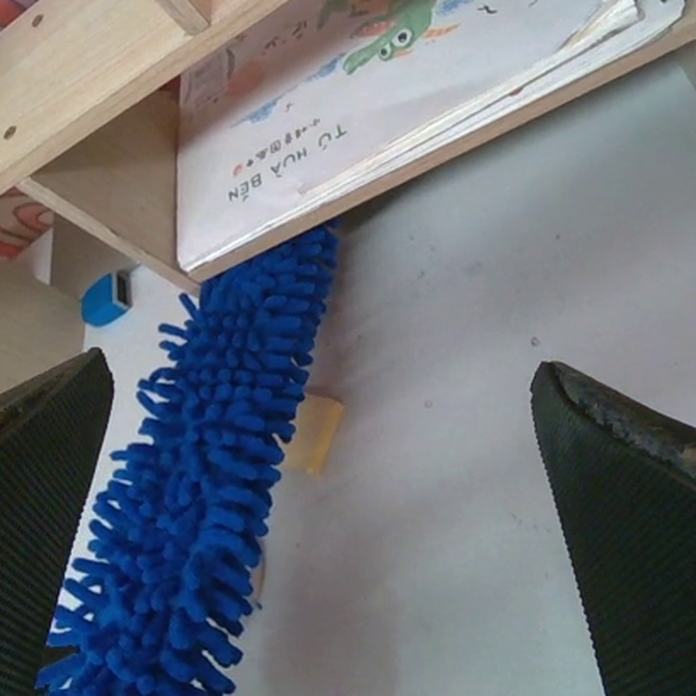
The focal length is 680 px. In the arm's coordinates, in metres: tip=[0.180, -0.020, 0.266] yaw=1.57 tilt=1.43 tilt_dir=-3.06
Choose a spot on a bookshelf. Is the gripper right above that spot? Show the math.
Bookshelf: at (126, 67)
Spot straight below the gripper: (604, 553)
Offset right in the image ≈ -0.115 m
Offset up in the image ≈ 0.182 m
Image right, in the arm's axes = (cos(yaw), sin(yaw)) = (cos(1.57), sin(1.57)) = (0.001, 1.000)
Image up, in the arm's axes = (-sin(yaw), cos(yaw)) = (-1.000, 0.001)
Move = offset right × image right + offset up × image up = -0.115 × (0.001, 1.000) + 0.182 × (-1.000, 0.001) = (-0.182, -0.115) m
New position = tip + move = (0.180, -0.020) + (-0.182, -0.115) = (-0.002, -0.135) m
Distance to move = √((-0.182)² + (-0.115)²) = 0.215 m
Lined up (within 0.02 m)? 0.215 ≥ 0.02, so no
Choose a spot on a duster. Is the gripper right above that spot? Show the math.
Duster: at (203, 509)
Spot straight below the gripper: (604, 553)
Offset right in the image ≈ -0.163 m
Offset up in the image ≈ 0.017 m
Image right, in the arm's axes = (cos(yaw), sin(yaw)) = (cos(1.57), sin(1.57)) = (0.001, 1.000)
Image up, in the arm's axes = (-sin(yaw), cos(yaw)) = (-1.000, 0.001)
Move = offset right × image right + offset up × image up = -0.163 × (0.001, 1.000) + 0.017 × (-1.000, 0.001) = (-0.017, -0.163) m
New position = tip + move = (0.180, -0.020) + (-0.017, -0.163) = (0.163, -0.183) m
Distance to move = √((-0.017)² + (-0.163)²) = 0.164 m
Lined up (within 0.02 m)? 0.164 ≥ 0.02, so no
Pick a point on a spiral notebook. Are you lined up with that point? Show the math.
Spiral notebook: at (399, 50)
Spot straight below the gripper: (604, 553)
Offset right in the image ≈ -0.029 m
Offset up in the image ≈ 0.248 m
Image right, in the arm's axes = (cos(yaw), sin(yaw)) = (cos(1.57), sin(1.57)) = (0.001, 1.000)
Image up, in the arm's axes = (-sin(yaw), cos(yaw)) = (-1.000, 0.001)
Move = offset right × image right + offset up × image up = -0.029 × (0.001, 1.000) + 0.248 × (-1.000, 0.001) = (-0.248, -0.029) m
New position = tip + move = (0.180, -0.020) + (-0.248, -0.029) = (-0.068, -0.049) m
Distance to move = √((-0.248)² + (-0.029)²) = 0.250 m
Lined up (within 0.02 m)? 0.250 ≥ 0.02, so no
